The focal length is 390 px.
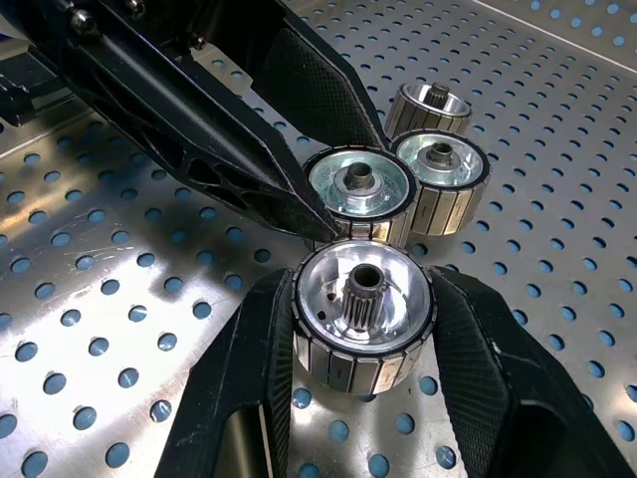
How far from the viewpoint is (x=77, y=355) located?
120 millimetres

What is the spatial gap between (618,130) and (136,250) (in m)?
0.26

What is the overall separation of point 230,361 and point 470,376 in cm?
4.4

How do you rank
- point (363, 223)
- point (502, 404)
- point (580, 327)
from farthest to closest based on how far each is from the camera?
point (580, 327)
point (363, 223)
point (502, 404)

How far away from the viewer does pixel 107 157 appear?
166mm

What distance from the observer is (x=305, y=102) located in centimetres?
13.9

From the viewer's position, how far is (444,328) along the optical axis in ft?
0.29

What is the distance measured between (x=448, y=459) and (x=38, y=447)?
0.12 metres

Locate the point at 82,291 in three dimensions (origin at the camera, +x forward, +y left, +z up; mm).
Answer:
(132, 79, -17)

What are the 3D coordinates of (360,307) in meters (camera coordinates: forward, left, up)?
(0.091, -0.011, -0.015)

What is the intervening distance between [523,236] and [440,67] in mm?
128

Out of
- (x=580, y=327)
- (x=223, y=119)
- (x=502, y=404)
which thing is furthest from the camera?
(x=580, y=327)

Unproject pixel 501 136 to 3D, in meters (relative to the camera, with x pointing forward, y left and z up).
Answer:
(0.208, -0.100, 0.056)

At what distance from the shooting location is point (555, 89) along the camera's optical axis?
0.24 meters

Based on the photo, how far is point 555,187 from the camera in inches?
7.47

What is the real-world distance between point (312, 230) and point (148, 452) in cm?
7.7

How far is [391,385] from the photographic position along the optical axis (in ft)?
0.34

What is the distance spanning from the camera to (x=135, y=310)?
131 mm

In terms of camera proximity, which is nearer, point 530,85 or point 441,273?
point 441,273

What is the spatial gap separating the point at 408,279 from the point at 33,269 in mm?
126

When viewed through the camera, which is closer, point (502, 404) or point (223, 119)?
point (502, 404)

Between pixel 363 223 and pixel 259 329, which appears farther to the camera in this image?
pixel 363 223

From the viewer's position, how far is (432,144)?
142mm
